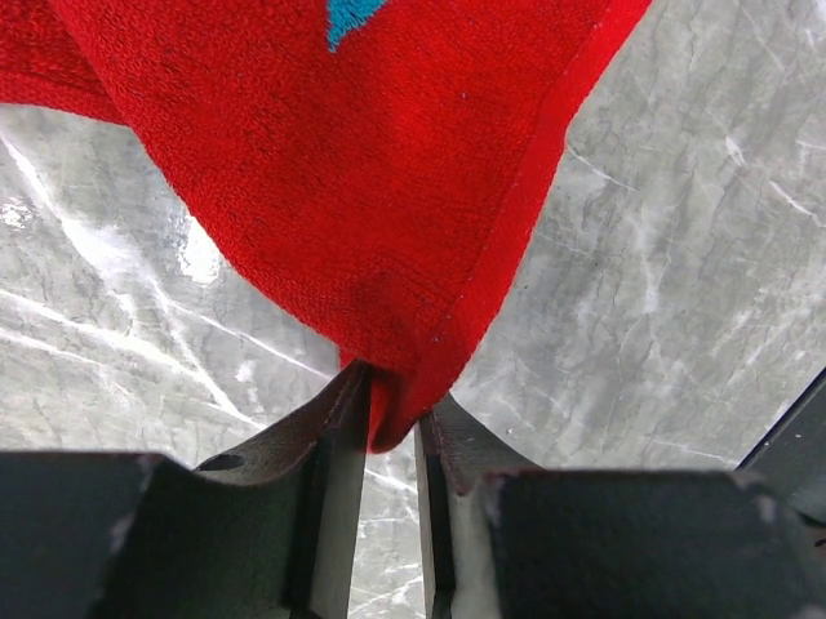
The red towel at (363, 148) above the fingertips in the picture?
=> yes
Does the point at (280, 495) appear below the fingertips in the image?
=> yes
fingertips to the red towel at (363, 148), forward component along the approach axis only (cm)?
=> 3.0
